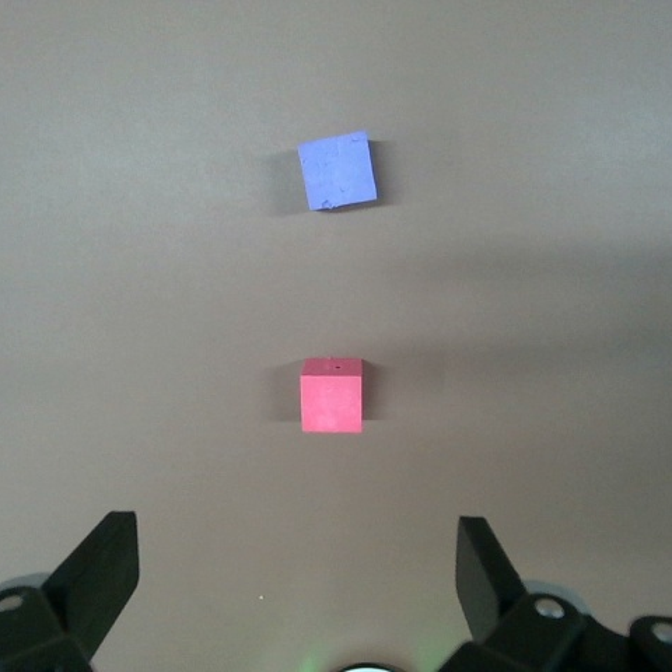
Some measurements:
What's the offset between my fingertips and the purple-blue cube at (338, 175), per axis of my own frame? right: 1.5cm, up: 18.1cm and forward: 33.3cm
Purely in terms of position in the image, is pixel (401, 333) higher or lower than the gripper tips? higher
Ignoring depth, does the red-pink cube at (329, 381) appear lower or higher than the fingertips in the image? higher
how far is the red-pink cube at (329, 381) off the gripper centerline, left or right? right: 0.7cm
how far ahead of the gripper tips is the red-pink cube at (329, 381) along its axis 36.5cm
